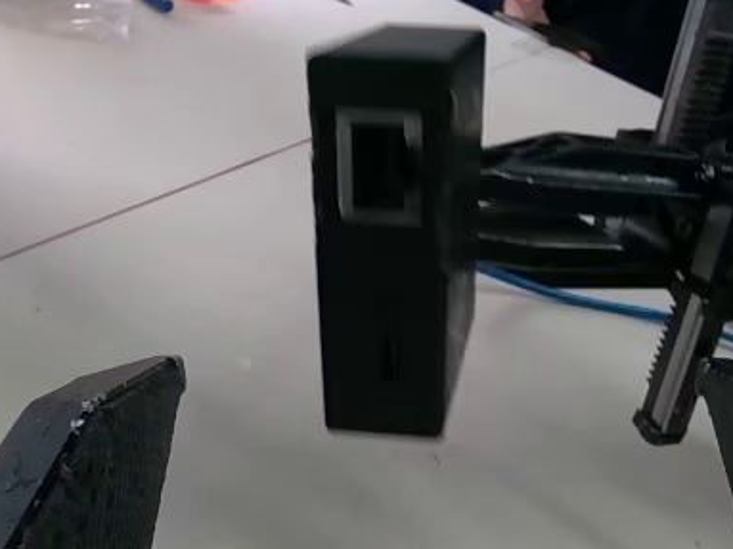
- the box seen at (393,224) camera range: 4.9 in
- sensor-to-point (190,39) distance: 20.2 in
- point (305,527) distance from lens: 9.1 in
- point (50,289)-to-point (578,331) depth gap: 3.0 in
- lens-to-point (441,314) distance: 5.1 in
- line length point (190,39) to the box seen at (393,224): 17.1 in
- point (201,16) depth (from camera): 21.7 in
